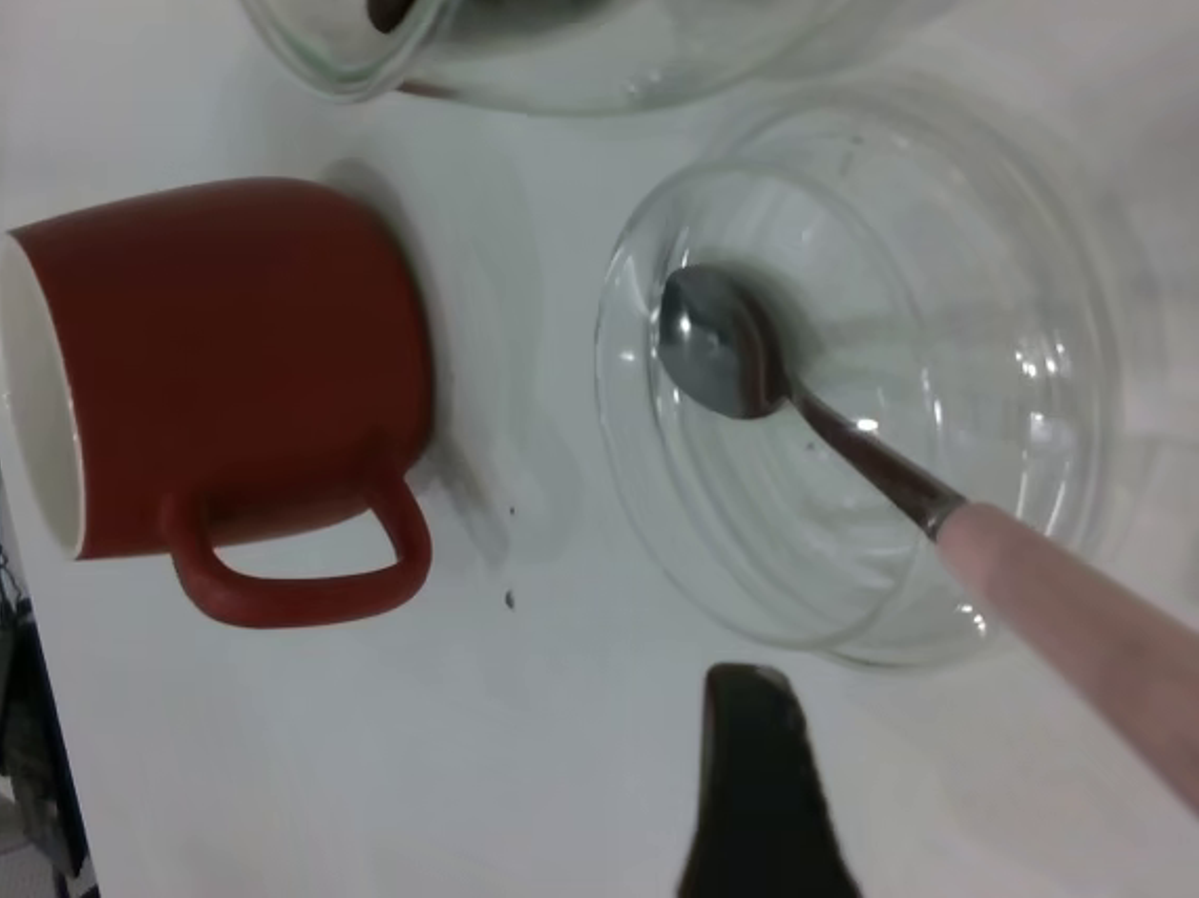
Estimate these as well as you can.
Would the red cup go between two walls 7.6 centimetres apart? Write 1 for yes and 0 for no.
0

Which would the camera see as farther away: the pink handle seen at (1126, 655) or the lid seen at (916, 259)? Tell me briefly.
The lid, by depth.

